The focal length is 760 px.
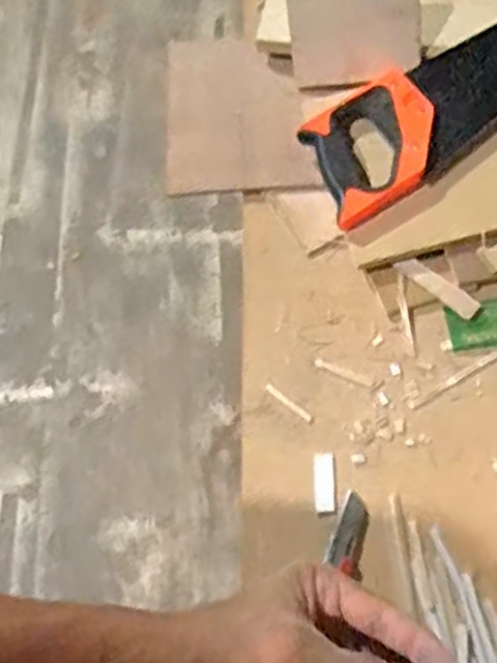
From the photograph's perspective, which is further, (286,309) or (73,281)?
(73,281)

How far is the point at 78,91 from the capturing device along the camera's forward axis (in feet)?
5.715

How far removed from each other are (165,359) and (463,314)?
35.88 inches

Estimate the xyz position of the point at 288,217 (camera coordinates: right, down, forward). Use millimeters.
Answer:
(39, -110, 736)

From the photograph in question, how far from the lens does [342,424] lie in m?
0.662

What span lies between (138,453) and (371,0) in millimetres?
994

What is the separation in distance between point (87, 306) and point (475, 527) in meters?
1.121

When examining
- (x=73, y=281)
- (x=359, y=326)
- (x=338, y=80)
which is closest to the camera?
(x=359, y=326)

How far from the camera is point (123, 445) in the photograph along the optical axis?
1483mm

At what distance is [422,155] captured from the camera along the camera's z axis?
706mm

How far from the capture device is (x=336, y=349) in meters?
0.687

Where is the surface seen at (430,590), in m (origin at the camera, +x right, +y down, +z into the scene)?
(0.145, 0.205, 0.602)

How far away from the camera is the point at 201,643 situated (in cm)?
34.9

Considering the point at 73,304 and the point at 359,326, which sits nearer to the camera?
the point at 359,326

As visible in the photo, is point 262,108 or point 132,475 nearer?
point 262,108

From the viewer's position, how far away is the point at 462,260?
0.694 meters

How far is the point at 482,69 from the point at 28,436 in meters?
1.092

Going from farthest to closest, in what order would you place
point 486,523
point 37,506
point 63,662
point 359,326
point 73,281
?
point 73,281
point 37,506
point 359,326
point 486,523
point 63,662

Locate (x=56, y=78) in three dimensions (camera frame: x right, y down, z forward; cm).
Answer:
(-43.4, -57.5, 175.2)

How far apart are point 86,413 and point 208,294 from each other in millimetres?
333

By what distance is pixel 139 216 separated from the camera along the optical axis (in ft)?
5.391

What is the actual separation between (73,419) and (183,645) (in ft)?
3.894

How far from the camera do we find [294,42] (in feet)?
2.457
